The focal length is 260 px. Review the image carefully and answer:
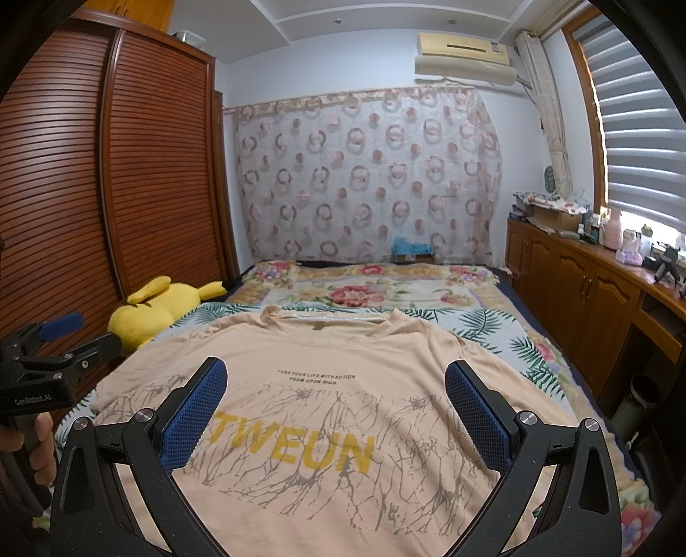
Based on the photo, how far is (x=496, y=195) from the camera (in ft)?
5.932

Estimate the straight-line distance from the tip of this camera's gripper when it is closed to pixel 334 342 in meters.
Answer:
0.273

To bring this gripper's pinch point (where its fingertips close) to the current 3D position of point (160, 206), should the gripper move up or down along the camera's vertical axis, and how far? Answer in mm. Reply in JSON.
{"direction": "up", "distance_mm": 366}

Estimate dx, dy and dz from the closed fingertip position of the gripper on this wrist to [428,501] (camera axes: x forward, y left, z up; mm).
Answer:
(22, -75, -142)

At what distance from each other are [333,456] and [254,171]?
2317 millimetres

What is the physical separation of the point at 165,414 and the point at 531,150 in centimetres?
259.0

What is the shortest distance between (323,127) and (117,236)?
5.773 ft

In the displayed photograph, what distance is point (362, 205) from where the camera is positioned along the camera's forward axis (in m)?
2.072

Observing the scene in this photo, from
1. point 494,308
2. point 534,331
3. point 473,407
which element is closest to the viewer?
point 473,407

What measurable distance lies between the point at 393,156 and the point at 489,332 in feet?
6.163

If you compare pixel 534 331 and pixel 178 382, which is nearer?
pixel 178 382

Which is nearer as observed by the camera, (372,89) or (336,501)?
(336,501)

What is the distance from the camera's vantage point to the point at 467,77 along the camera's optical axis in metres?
1.459

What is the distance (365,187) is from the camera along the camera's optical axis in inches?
79.44

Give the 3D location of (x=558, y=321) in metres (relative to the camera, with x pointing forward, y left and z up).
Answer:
(1.164, -1.343, -0.222)

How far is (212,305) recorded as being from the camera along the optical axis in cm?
55.8

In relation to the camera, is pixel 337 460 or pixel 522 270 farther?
pixel 522 270

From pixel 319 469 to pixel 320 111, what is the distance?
228.2 cm

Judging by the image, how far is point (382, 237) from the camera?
2133 mm

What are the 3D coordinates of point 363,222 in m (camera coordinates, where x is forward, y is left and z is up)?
(2.118, -0.227, 0.506)

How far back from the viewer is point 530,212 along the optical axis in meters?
1.482

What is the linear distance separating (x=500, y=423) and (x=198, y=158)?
1.461 m

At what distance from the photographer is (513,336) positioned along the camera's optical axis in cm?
35.2

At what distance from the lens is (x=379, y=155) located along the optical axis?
1.903 meters

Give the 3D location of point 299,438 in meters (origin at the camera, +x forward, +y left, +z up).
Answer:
(0.234, 0.037, -0.157)

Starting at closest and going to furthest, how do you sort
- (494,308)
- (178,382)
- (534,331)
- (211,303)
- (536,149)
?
(178,382)
(211,303)
(534,331)
(494,308)
(536,149)

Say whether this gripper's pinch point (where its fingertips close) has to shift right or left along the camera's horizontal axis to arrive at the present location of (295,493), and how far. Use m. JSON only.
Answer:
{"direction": "left", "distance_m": 0.036}
